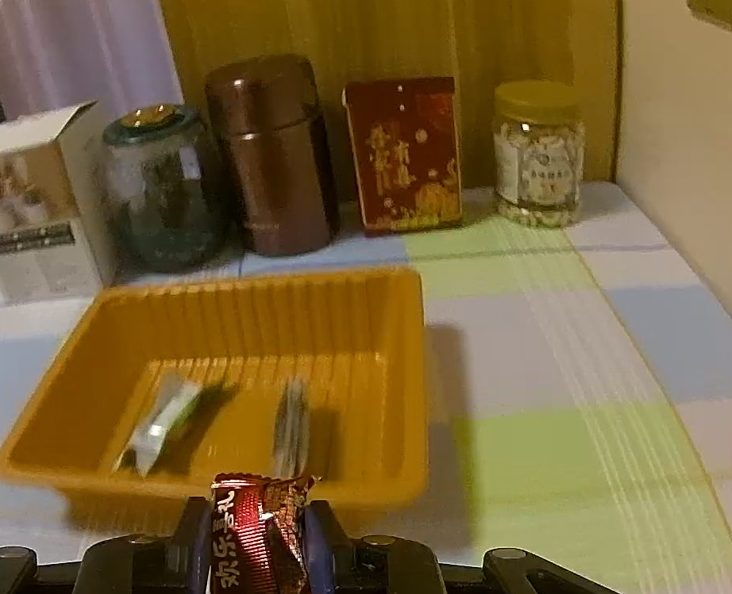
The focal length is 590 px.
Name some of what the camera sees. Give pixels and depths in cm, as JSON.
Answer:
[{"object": "dark wrapped snack", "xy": [293, 419], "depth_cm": 37.0}, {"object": "white wrapped snack", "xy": [168, 419], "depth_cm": 40.0}, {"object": "dark red candy", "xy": [260, 549], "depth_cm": 12.3}]

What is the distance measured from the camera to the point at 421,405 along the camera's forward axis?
0.34 meters

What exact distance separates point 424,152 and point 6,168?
0.41 metres

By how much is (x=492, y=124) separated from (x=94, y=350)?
46.1 centimetres

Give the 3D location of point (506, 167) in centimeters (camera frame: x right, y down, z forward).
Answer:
(15.2, -13.9, 61.4)

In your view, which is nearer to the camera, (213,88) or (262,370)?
(262,370)

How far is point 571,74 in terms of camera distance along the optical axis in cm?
63.8

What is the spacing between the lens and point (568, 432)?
395 millimetres

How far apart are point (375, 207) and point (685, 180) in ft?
1.09

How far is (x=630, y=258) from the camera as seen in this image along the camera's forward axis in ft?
1.87

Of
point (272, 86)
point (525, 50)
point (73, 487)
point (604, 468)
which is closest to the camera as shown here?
point (73, 487)

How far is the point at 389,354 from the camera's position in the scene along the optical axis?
0.46 metres

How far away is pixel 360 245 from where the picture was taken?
62.2cm

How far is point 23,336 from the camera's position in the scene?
53.9 centimetres

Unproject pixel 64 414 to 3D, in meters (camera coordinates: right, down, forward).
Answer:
(-0.219, 0.083, 0.387)

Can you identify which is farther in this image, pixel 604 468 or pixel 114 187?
pixel 114 187

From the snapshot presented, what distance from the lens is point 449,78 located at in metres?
0.54

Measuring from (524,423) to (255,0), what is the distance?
1.592 feet
